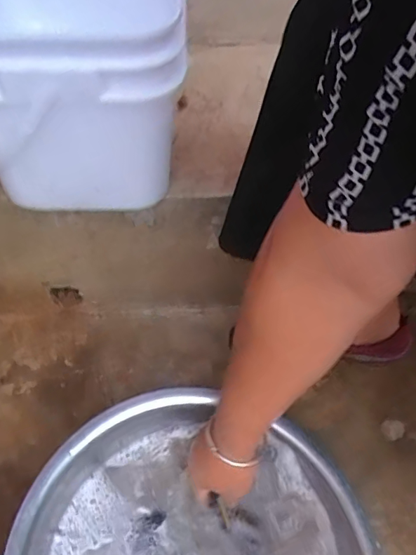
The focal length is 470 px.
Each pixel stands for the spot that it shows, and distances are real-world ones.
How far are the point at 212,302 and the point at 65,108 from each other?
15.35 inches

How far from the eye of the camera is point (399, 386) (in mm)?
642

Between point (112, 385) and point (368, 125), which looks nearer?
point (368, 125)

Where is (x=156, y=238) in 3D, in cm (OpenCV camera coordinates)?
(-6.4, -4.8, 57.3)

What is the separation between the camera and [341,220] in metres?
0.263

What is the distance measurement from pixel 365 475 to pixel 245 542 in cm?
18.5

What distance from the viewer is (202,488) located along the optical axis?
47.8 cm

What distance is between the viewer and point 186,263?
62.3 cm

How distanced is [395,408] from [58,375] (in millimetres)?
460

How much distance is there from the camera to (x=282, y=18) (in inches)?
26.25

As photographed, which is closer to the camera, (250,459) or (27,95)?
(27,95)

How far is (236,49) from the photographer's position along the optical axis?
2.208ft

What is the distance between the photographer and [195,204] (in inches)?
20.68

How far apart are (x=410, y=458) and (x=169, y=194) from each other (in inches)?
17.40

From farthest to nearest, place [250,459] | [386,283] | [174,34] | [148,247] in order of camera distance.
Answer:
[148,247], [250,459], [174,34], [386,283]

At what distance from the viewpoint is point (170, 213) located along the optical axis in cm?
53.6

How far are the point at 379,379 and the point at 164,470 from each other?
307 millimetres

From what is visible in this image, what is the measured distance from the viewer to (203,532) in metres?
0.510

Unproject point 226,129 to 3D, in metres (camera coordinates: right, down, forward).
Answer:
(0.022, -0.183, 0.583)

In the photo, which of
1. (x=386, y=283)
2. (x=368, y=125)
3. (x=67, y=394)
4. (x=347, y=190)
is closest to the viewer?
(x=368, y=125)

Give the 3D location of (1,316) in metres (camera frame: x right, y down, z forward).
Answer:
(-0.317, 0.060, 0.708)

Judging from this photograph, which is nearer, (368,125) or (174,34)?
(368,125)

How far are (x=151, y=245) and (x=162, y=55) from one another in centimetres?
26.6
